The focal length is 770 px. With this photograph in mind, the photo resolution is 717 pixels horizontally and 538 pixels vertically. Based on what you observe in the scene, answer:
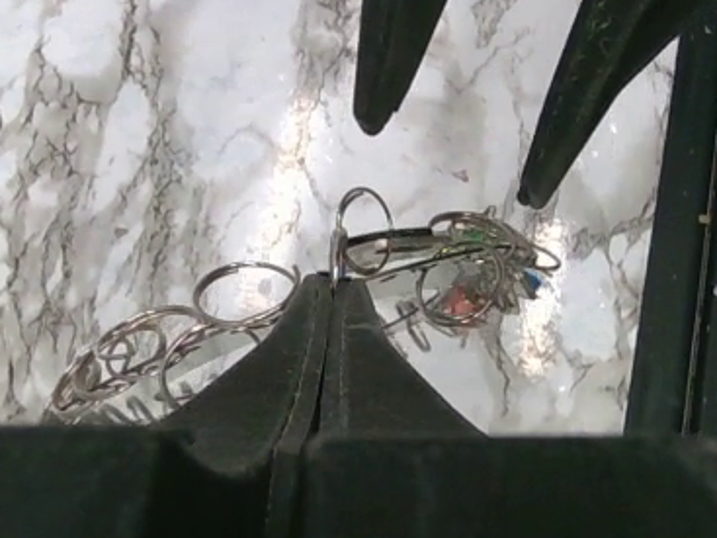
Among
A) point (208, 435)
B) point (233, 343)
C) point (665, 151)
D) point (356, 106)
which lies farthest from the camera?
point (665, 151)

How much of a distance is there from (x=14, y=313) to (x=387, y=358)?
33.4 centimetres

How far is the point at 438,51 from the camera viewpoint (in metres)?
0.43

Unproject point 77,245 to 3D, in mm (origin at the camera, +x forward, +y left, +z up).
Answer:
(396, 145, 12)

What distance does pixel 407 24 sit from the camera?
13.5 centimetres

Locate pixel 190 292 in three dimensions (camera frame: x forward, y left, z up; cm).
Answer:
(39.5, 8.6, -1.1)

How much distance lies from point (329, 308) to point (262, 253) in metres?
0.28

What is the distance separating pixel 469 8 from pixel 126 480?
1.452 ft

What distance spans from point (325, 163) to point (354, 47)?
0.07 m

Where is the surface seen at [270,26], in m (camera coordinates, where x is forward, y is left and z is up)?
(0.429, 0.050, 0.139)

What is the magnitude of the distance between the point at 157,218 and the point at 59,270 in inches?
2.17

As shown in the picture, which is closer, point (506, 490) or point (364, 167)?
point (506, 490)

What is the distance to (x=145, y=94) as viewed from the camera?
1.364ft

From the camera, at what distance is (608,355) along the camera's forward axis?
400 millimetres

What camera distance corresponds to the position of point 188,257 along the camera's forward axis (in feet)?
1.31

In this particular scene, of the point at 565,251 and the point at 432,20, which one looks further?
the point at 565,251

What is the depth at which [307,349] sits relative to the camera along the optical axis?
107mm

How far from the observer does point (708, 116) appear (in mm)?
439

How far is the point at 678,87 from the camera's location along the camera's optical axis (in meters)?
0.44

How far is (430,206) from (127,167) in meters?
0.16

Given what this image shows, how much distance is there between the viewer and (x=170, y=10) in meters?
0.43

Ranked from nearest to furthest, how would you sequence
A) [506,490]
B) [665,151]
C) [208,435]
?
[506,490] < [208,435] < [665,151]

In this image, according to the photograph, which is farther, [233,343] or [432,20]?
[233,343]
